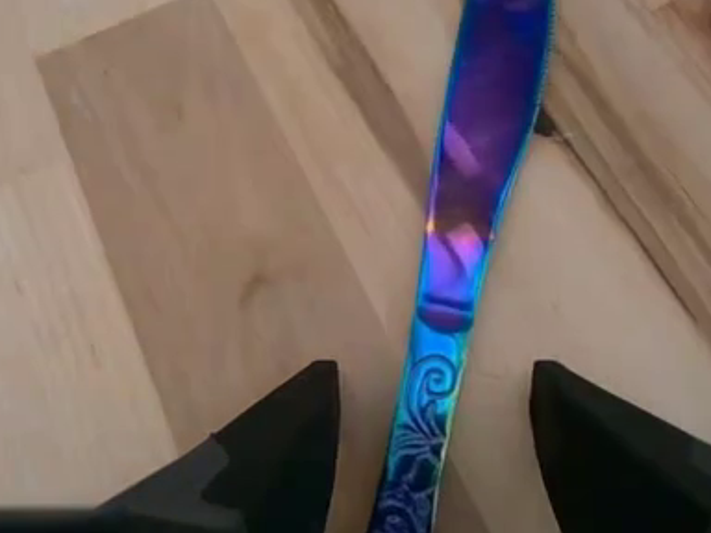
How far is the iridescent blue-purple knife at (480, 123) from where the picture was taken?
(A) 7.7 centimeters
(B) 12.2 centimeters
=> B
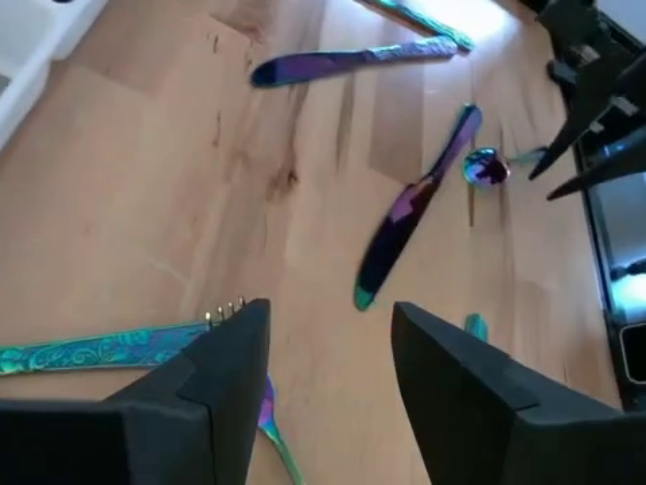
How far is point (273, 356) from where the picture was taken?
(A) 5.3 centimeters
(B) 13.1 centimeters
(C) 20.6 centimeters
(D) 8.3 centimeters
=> C
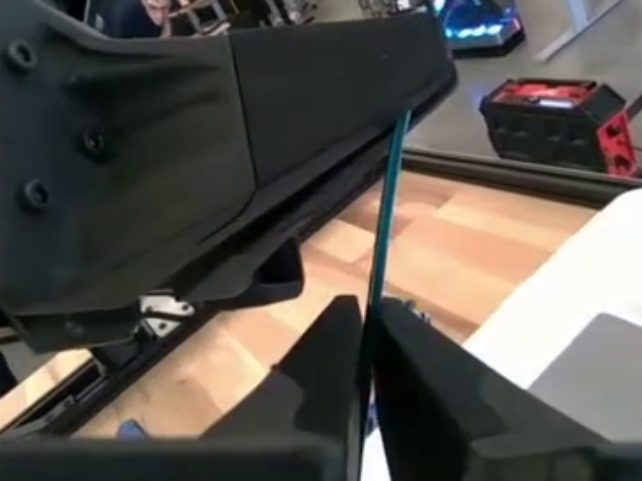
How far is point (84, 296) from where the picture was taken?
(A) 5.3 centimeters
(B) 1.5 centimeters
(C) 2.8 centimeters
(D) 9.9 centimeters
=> D
